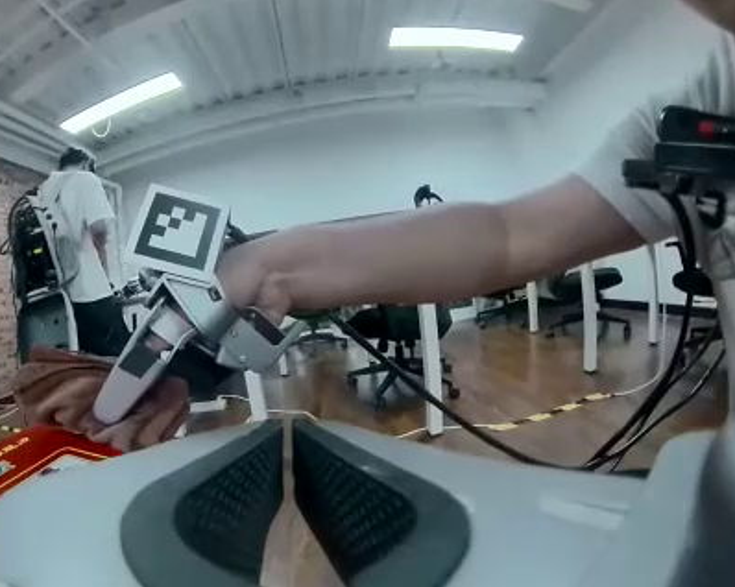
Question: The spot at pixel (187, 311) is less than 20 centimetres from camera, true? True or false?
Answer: True

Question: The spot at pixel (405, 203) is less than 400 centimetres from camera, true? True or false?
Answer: True

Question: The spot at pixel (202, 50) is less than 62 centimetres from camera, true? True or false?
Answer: False

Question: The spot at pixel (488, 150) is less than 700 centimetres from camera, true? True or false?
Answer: True

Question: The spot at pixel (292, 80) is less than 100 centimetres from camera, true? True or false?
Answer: False

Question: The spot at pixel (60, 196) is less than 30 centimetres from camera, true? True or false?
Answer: False

